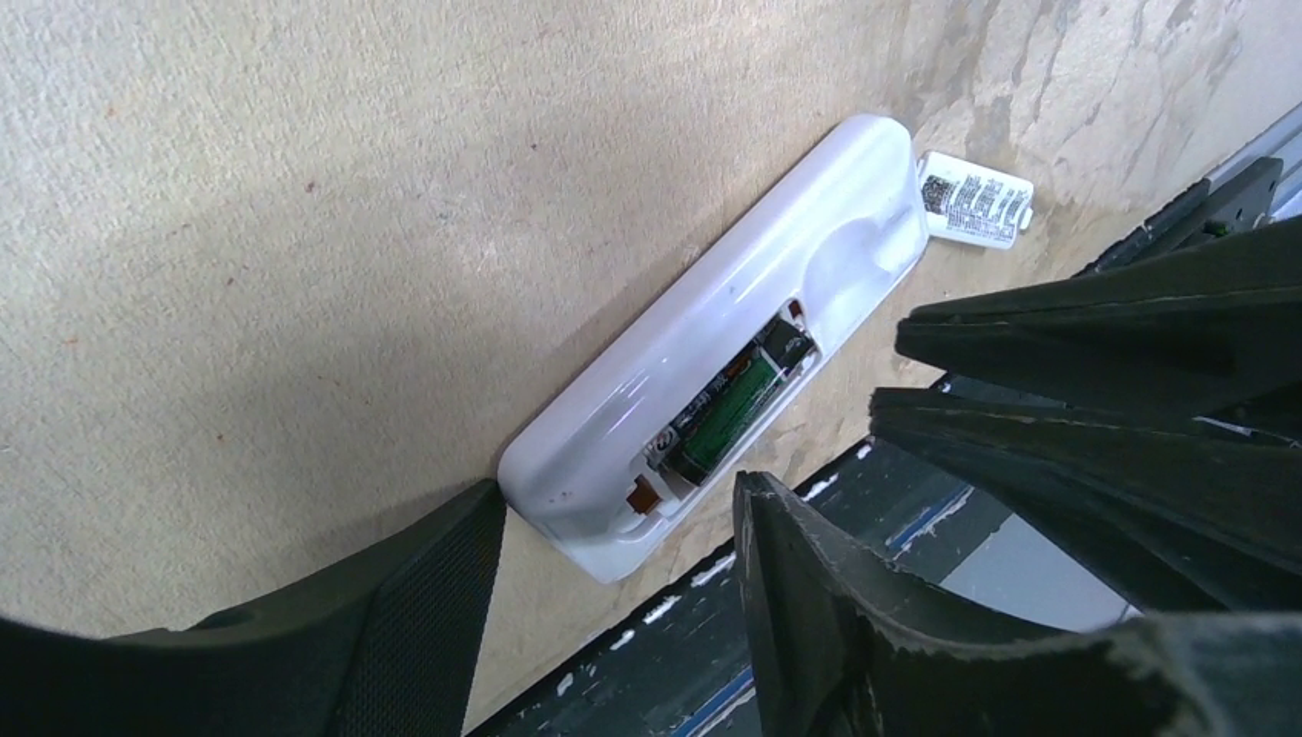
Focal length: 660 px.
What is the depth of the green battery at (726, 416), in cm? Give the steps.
Real size ≈ 4.4 cm
Edge pixels: (680, 475), (797, 327)
Apparent size = √((797 − 680)² + (475 − 327)²) = 189 px
Distance = focal length × real size ÷ apparent size = 660 × 4.4 ÷ 189 = 15.4 cm
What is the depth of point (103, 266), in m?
0.095
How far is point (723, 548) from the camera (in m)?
0.211
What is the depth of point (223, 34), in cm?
9.3
